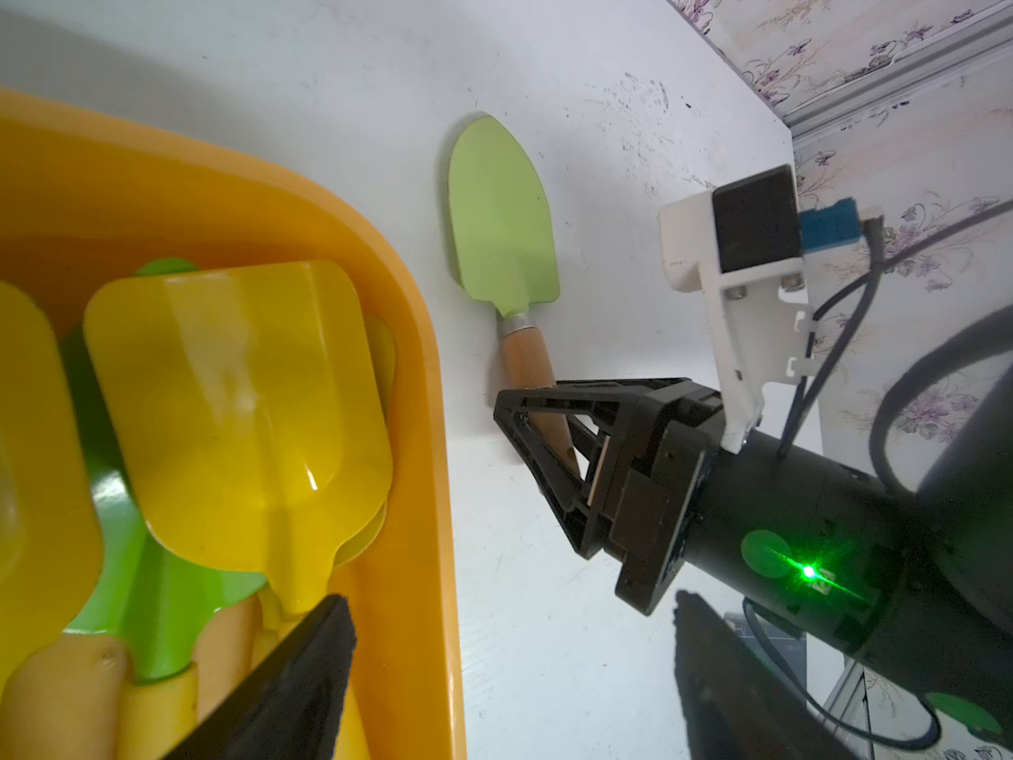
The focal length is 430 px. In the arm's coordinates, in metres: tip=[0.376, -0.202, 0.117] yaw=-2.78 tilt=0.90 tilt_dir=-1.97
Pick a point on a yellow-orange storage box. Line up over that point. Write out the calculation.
Yellow-orange storage box: at (428, 396)
Where the gripper would land: (399, 557)
Gap right in the image ≈ -0.001 m
Gap up in the image ≈ 0.049 m
Image right, in the arm's axes = (cos(yaw), sin(yaw)) = (cos(-2.78), sin(-2.78)) = (-0.935, -0.354)
Image up, in the arm's axes = (-sin(yaw), cos(yaw)) = (0.354, -0.935)
Move = gap right · image right + gap up · image up = -0.001 · (-0.935, -0.354) + 0.049 · (0.354, -0.935) = (0.018, -0.045) m
Goal = tip + move = (0.376, -0.202) + (0.018, -0.045) = (0.394, -0.247) m
Distance to move = √(0.018² + (-0.045)²) = 0.048 m
Lined up already (within 0.02 m)? 0.048 ≥ 0.02, so no
